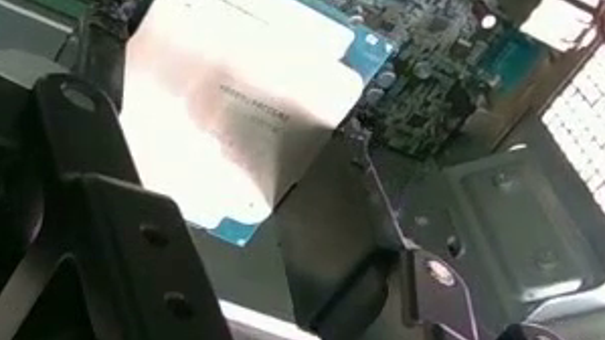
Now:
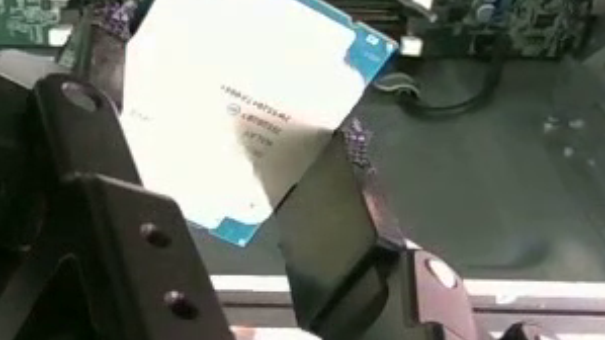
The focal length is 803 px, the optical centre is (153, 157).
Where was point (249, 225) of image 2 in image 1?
moved
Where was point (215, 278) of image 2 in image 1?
hidden
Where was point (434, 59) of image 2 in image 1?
hidden
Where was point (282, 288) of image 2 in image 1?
hidden
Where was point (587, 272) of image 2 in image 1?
out of view
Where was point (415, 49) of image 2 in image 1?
hidden
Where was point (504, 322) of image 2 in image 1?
out of view
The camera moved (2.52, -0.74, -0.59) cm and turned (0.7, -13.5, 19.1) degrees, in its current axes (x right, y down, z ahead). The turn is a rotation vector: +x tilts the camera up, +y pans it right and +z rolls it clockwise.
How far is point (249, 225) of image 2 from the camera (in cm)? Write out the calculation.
Match in image 1: it moved, so can't triangulate
Estimated depth: about 16.2 cm
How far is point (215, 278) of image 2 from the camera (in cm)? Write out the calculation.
Match in image 1: hidden, so can't triangulate
Estimated depth: about 21.9 cm
